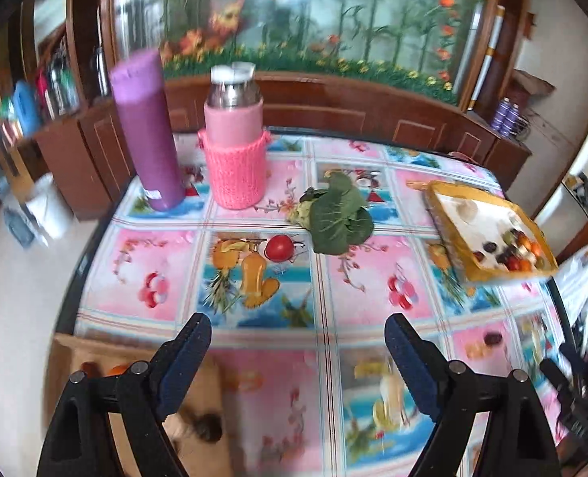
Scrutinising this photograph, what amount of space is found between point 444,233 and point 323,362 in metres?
0.256

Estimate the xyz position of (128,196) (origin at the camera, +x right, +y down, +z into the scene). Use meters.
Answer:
(-0.268, -0.070, 0.330)

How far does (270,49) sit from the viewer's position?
883 mm

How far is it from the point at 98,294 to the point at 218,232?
0.604 ft

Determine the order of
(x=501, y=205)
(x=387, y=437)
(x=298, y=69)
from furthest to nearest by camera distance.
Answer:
(x=298, y=69), (x=501, y=205), (x=387, y=437)

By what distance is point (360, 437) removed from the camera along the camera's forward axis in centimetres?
16.8

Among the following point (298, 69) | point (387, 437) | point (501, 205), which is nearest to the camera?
point (387, 437)

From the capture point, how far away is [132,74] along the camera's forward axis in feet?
0.571

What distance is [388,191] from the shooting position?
0.391 metres

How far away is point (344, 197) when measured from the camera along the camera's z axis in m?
0.312

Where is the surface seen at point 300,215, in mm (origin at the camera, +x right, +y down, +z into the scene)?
(8, -29, 304)

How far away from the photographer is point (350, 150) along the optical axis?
16.93 inches

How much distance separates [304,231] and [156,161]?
21.7cm

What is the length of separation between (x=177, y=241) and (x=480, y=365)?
42.1 centimetres

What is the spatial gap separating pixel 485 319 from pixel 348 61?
1.150 meters

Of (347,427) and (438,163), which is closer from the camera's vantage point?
(347,427)

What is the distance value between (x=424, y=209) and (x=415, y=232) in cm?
6.8

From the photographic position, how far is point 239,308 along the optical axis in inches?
9.69

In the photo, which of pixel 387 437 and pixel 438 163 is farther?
pixel 438 163

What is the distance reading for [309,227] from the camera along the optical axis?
30.7cm

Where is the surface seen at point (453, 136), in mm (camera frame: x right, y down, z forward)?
(908, -597, 1112)

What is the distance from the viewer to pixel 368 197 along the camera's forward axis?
0.377m

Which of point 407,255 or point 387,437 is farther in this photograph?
point 407,255
